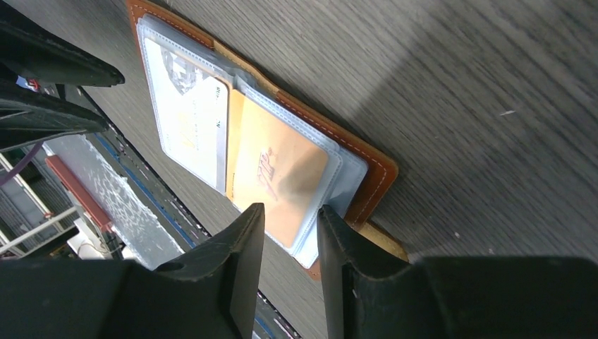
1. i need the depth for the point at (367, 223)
14.0 centimeters
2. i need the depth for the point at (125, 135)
30.7 centimeters
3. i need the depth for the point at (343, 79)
11.0 centimeters
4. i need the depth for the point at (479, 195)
10.0 centimeters
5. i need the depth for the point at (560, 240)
9.2 centimeters
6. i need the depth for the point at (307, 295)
23.4 centimeters
